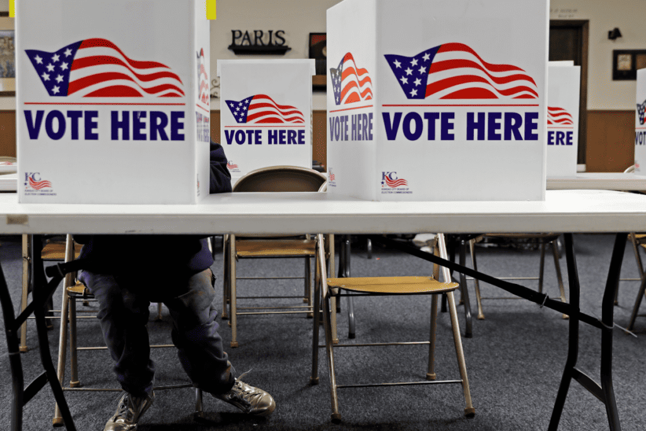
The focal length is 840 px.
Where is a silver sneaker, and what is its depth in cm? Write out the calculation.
Location: (249, 399)
Endpoints: (215, 395), (275, 407)
Size in pixels = sqrt((275 - 215)**2 + (407 - 395)**2) = 61 px
Real size ~ 20.6 cm
Distance from the camera = focal length * real size / size in pixels = 840 * 20.6 / 61 = 283.7 cm
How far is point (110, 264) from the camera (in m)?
2.452
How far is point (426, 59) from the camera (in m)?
2.030
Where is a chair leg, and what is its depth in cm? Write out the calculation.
Location: (62, 327)
Endpoints: (57, 426), (68, 235)
Size in pixels = sqrt((68 - 57)**2 + (426 - 235)**2) = 191 px
Real size ~ 68.1 cm
Distance from the camera = focal length * real size / size in pixels = 840 * 68.1 / 191 = 299.5 cm
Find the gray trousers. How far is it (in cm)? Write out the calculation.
Location: (185, 331)
Endpoints: (80, 273), (234, 375)
Size in pixels = sqrt((234 - 80)**2 + (375 - 273)**2) = 185 px
Real size ~ 56.7 cm
Distance from the camera = focal length * real size / size in pixels = 840 * 56.7 / 185 = 257.4 cm
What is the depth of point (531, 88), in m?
2.042
